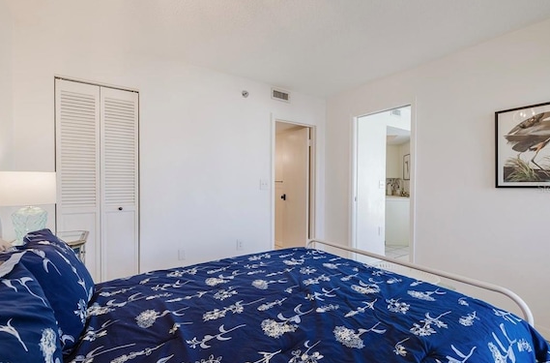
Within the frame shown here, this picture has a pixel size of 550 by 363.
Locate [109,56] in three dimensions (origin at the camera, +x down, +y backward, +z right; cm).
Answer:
(-121, -276, -161)

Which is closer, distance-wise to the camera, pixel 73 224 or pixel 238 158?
pixel 73 224

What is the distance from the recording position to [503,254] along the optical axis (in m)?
2.43

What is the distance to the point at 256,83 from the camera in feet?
12.0

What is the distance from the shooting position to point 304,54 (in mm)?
2876

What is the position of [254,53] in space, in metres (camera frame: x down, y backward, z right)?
(-1.30, -2.88, -0.21)

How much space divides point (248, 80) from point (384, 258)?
271 cm

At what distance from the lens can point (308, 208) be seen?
14.1 feet

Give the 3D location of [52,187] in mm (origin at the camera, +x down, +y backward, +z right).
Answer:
(43, -1943, -1540)

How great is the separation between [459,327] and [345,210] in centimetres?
296

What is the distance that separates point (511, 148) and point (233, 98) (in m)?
2.88

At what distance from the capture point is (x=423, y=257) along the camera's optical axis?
9.87 feet

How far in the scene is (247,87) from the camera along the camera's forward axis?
11.7 feet

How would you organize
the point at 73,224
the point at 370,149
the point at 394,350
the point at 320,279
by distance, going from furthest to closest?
the point at 370,149
the point at 73,224
the point at 320,279
the point at 394,350

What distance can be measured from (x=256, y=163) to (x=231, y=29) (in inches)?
64.2

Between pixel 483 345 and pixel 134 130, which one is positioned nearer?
pixel 483 345

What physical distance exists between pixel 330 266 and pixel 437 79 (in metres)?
2.38

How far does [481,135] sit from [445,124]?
1.17ft

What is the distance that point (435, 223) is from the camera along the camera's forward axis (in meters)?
2.93

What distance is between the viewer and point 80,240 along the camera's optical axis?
2.12 m

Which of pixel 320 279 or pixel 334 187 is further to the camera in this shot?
pixel 334 187

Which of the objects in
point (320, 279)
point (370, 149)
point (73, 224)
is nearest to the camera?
point (320, 279)

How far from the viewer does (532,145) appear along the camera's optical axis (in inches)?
89.7
